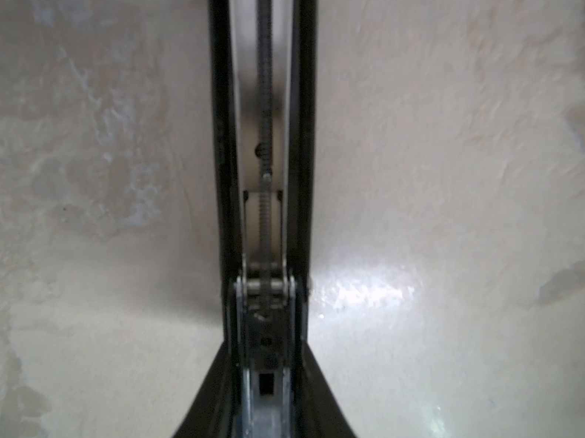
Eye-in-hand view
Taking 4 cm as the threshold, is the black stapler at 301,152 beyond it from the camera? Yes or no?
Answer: Yes.
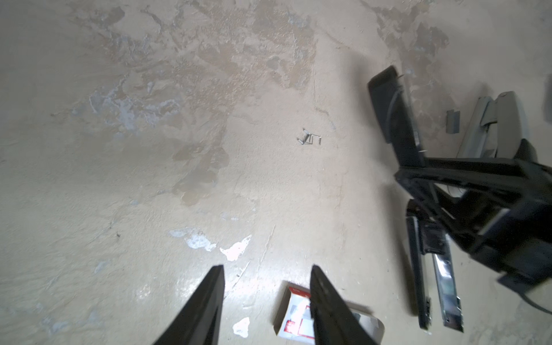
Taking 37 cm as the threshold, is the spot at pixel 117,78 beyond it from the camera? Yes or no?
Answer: No.
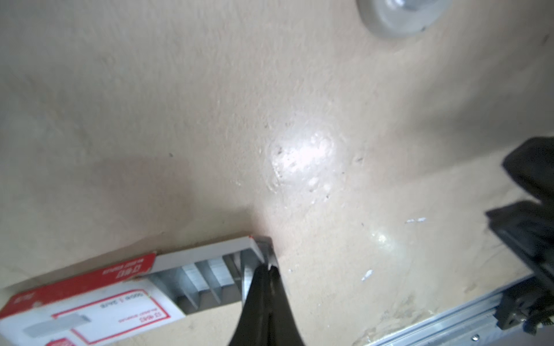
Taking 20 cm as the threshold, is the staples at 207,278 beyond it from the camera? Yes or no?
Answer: No.
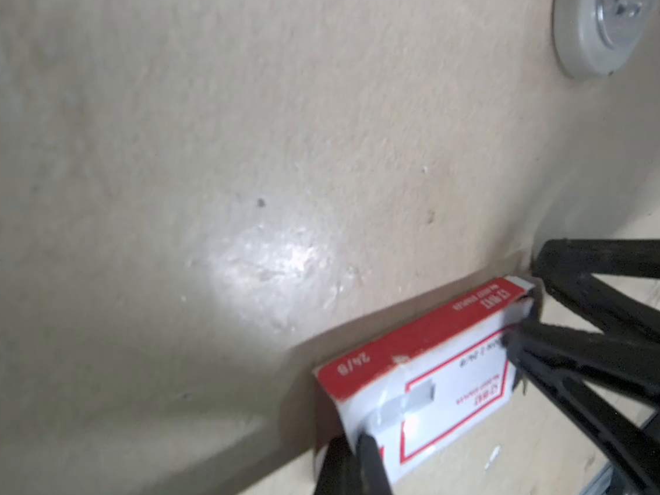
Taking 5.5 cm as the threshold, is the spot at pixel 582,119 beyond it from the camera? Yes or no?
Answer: Yes.
